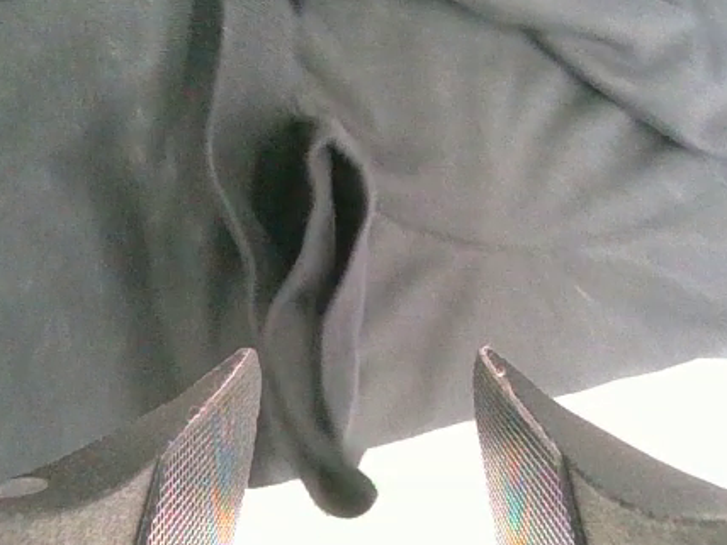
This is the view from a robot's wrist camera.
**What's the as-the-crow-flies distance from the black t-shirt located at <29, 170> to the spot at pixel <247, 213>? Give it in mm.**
58mm

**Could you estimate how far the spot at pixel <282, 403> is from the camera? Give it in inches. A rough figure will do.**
8in

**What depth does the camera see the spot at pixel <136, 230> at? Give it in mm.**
187mm

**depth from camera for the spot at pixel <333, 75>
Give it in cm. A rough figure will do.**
20cm

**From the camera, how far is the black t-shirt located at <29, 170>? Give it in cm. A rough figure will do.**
17cm

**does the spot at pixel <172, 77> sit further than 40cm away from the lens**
no

